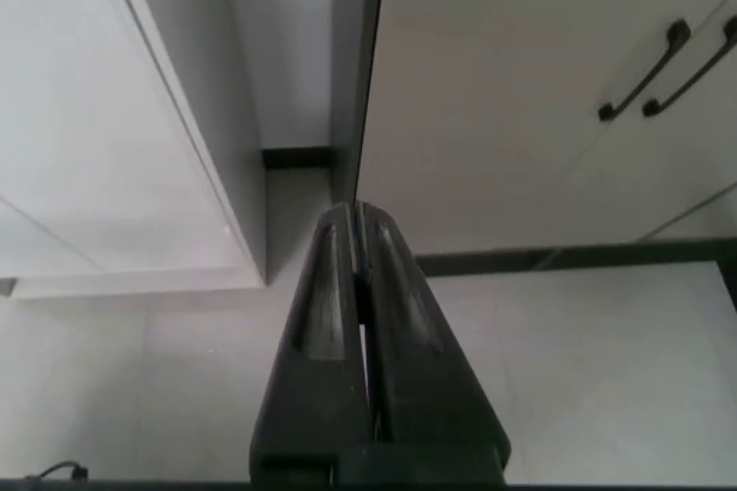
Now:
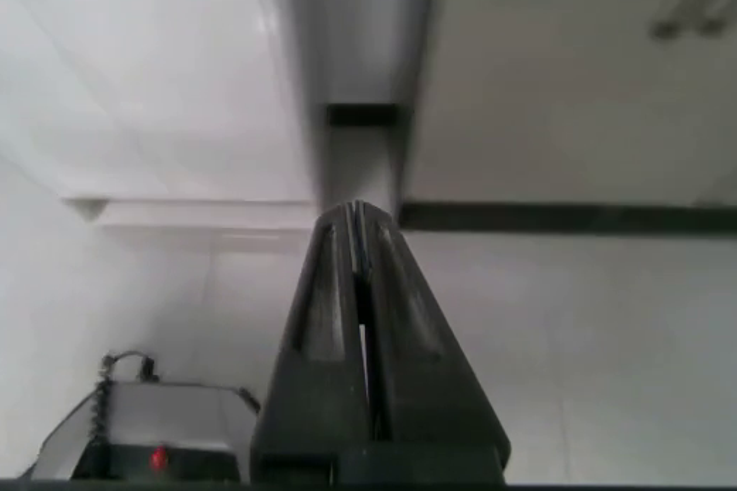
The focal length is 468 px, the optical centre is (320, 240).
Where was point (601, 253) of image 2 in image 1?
[547, 295]
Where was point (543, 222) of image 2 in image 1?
[489, 269]
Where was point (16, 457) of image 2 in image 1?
out of view
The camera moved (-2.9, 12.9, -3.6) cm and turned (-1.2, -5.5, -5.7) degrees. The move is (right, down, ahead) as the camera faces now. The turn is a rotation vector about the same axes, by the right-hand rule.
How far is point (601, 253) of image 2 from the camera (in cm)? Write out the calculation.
Same point in image 1: (547, 295)
Lens distortion: small
Corrected for the turn = (547, 295) rotated by (1.2, 5.5, 5.7) degrees = (598, 313)
Parallax in y = 313 - 253 = 60 px
Pixels from centre = 313 - 240 = 73 px
Depth = (focal length × move down - pixels from centre × move ahead) / parallax = (468 × 12.9 - 73 × (-3.6)) / 60 = (6037.2 - (-262.8)) / 60 = 6300 / 60 = 105.0 cm
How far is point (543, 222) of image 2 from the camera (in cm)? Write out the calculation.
Same point in image 1: (489, 269)
Lens distortion: small
Corrected for the turn = (489, 269) rotated by (1.2, 5.5, 5.7) degrees = (538, 280)
Parallax in y = 280 - 222 = 58 px
Pixels from centre = 280 - 240 = 40 px
Depth = (focal length × move down - pixels from centre × move ahead) / parallax = (468 × 12.9 - 40 × (-3.6)) / 58 = (6037.2 - (-144)) / 58 = 6181.2 / 58 = 106.6 cm
